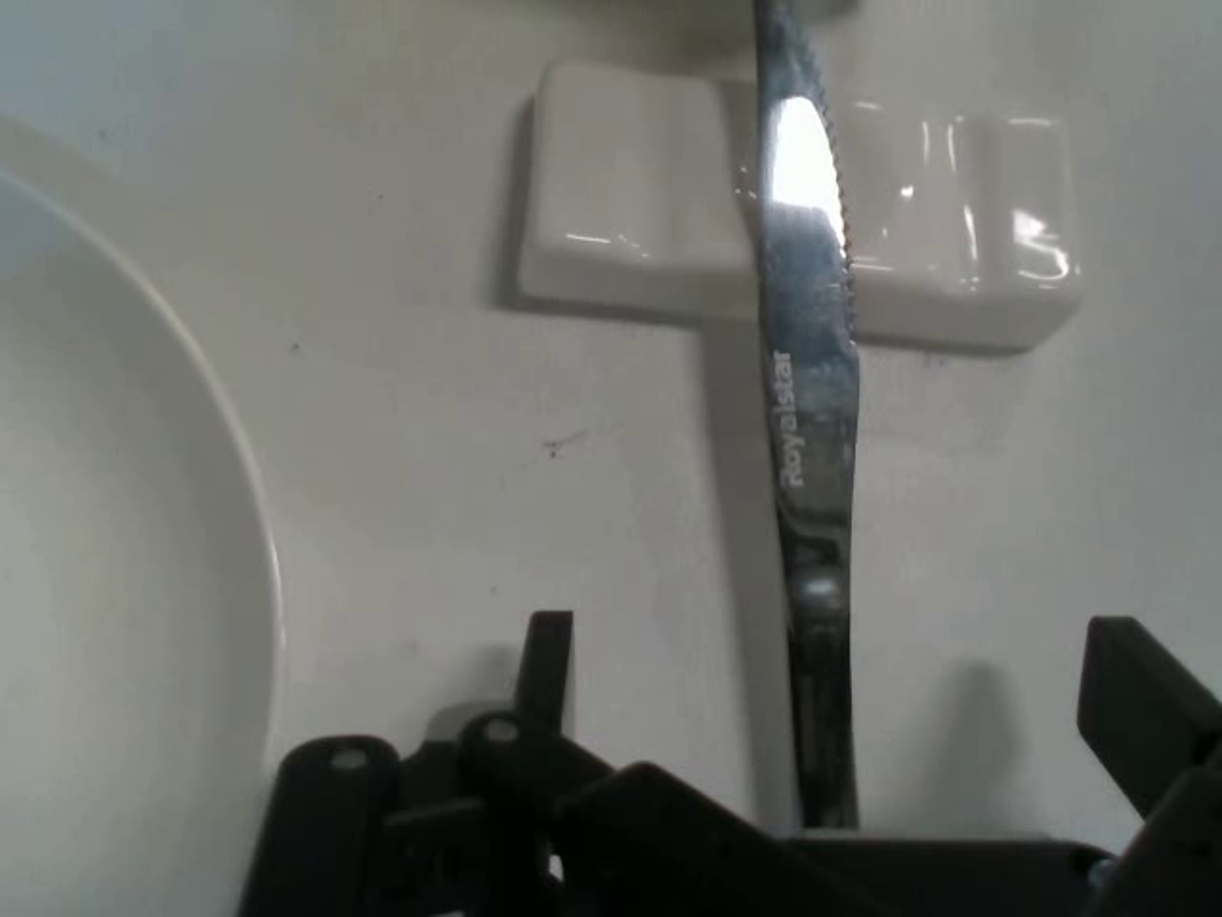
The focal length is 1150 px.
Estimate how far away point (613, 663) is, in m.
0.21
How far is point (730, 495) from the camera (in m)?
0.22
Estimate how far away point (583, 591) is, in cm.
20.9
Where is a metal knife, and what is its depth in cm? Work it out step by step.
Pixel: (804, 256)
Edges: (769, 416), (858, 409)
Apparent size = sqrt((858 - 769)^2 + (416 - 409)^2) = 89 px
Actual size: about 1.7 cm
Depth = focal length * actual size / apparent size = 1150 * 1.7 / 89 = 22.0 cm
